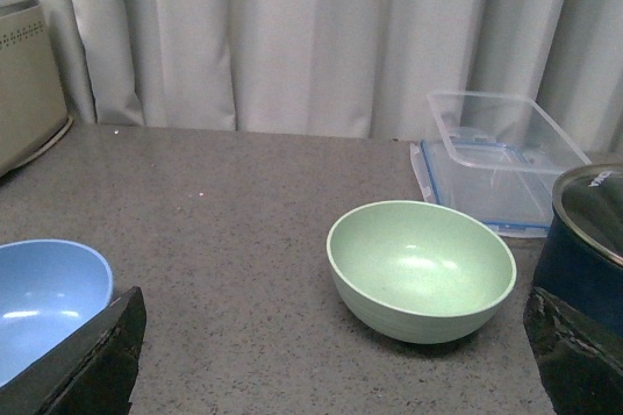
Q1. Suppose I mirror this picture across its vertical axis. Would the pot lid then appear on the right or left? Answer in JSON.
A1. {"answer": "left"}

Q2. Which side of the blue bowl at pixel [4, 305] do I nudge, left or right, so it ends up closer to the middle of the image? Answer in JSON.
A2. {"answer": "left"}

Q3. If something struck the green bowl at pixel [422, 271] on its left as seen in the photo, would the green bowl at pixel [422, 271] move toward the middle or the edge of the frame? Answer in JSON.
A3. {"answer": "the edge"}

